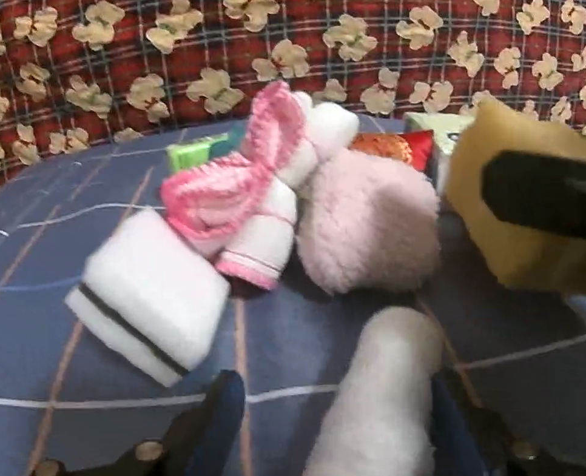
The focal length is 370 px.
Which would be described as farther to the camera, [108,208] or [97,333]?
[108,208]

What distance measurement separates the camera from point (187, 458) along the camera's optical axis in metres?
0.070

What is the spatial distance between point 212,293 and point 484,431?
115mm

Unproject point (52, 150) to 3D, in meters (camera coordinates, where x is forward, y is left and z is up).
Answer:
(0.502, 0.393, 0.152)

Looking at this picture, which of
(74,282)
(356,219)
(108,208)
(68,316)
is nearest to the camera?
(356,219)

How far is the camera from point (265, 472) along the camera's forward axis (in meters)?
0.104

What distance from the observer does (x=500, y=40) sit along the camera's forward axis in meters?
0.493

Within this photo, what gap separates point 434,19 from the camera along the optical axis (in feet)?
1.518

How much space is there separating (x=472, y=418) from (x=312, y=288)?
0.117 metres

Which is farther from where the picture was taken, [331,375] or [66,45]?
[66,45]

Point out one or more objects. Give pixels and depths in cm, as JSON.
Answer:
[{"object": "white rolled cloth", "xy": [376, 413], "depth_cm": 9.2}]

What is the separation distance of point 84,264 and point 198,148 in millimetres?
113

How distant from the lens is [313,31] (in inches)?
17.98

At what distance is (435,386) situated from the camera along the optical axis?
0.327ft

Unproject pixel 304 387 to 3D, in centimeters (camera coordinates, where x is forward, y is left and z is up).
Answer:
(13.4, -0.4, -5.7)

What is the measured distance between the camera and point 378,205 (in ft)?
0.520

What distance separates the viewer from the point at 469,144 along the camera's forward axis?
0.111 meters

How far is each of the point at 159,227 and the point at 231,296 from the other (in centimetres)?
5.4
